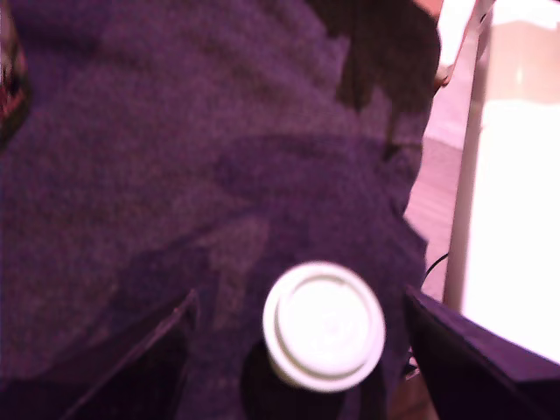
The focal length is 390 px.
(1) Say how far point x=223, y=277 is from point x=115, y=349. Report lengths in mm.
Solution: about 66mm
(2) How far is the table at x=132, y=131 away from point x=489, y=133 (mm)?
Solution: about 183mm
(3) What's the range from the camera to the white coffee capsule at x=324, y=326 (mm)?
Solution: about 108mm
